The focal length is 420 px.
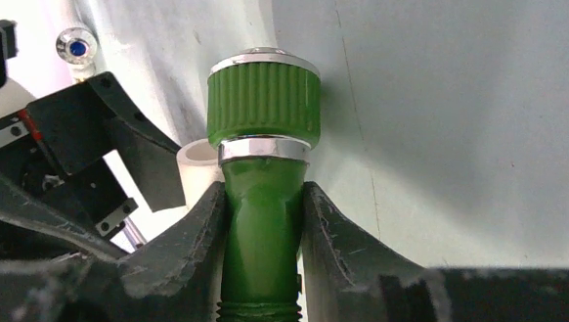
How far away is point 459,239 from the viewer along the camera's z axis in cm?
12.4

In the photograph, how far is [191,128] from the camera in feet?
0.907

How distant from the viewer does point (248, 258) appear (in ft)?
0.371

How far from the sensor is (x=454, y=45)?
0.102 meters

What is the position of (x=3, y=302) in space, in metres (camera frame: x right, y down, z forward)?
(-0.022, 0.011, 0.033)

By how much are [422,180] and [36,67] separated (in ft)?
2.412

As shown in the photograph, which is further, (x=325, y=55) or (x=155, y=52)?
(x=155, y=52)

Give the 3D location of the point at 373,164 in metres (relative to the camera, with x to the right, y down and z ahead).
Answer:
(0.030, 0.001, 0.142)

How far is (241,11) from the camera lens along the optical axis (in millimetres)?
172

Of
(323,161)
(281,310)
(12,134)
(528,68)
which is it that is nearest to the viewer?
(528,68)

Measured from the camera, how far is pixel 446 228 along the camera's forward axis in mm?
126

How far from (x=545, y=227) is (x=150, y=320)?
0.092 m

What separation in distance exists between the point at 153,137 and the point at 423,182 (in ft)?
0.606

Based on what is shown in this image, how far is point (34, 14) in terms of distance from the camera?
653mm

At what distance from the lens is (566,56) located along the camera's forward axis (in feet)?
0.273

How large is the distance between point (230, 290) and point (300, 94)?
0.195 feet

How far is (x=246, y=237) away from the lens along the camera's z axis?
11.5 cm

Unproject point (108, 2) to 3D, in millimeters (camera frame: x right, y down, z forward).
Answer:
(-146, -131, 335)

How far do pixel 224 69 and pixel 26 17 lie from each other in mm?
684

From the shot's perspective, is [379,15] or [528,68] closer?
[528,68]

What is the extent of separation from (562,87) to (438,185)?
1.74 inches

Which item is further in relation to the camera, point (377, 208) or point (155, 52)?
point (155, 52)

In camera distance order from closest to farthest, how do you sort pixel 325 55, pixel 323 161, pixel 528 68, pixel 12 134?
pixel 528 68, pixel 325 55, pixel 323 161, pixel 12 134
